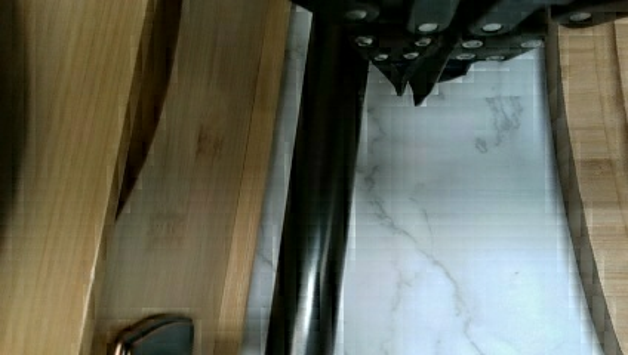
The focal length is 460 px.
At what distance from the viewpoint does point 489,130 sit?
0.700ft

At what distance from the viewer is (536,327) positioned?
0.198 m

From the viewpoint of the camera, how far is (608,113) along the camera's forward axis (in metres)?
0.194

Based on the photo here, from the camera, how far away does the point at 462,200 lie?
0.211 metres

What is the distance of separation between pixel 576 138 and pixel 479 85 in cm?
4.9

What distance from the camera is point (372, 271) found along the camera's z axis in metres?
0.214

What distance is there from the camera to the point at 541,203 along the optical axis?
0.204 metres

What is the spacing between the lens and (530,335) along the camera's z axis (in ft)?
0.651

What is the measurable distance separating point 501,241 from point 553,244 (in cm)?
2.2

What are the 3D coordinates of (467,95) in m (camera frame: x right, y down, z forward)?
(0.069, -0.037, 0.217)

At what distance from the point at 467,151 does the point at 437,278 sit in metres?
0.060

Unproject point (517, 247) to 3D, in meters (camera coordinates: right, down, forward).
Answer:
(0.087, 0.033, 0.203)

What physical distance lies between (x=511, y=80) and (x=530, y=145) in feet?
0.106

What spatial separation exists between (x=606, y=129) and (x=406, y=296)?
0.368 feet

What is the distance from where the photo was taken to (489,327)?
7.94 inches

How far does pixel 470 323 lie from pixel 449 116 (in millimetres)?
95

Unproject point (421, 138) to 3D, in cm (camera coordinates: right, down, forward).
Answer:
(4.8, -1.6, 21.8)

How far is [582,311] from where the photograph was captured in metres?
0.196
